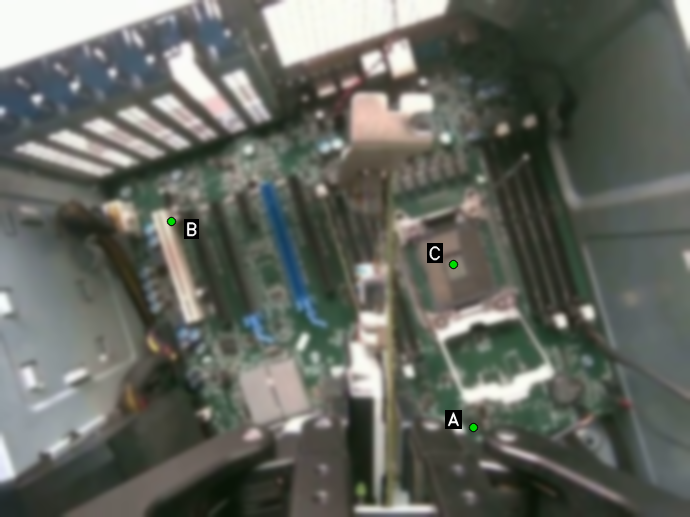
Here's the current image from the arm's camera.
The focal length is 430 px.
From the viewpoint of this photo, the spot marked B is 12.4in away.
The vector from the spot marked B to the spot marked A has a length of 10.8in.
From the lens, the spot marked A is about 12.6in away.
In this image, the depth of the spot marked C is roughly 12.5in.
